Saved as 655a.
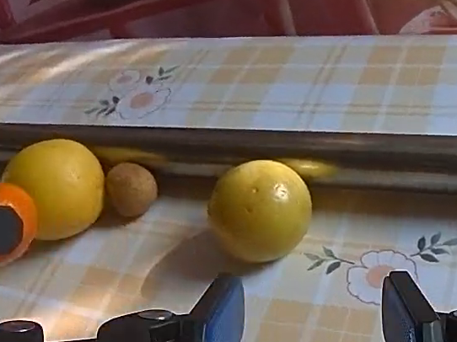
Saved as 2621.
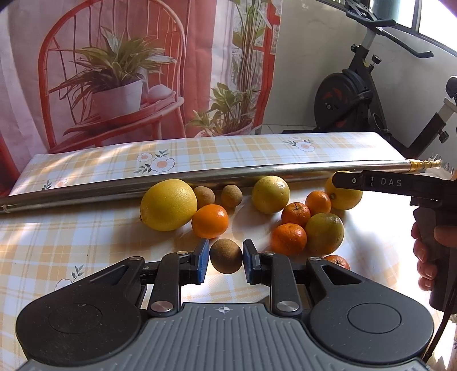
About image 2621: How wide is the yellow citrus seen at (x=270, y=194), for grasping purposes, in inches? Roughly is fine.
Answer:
approx. 2 inches
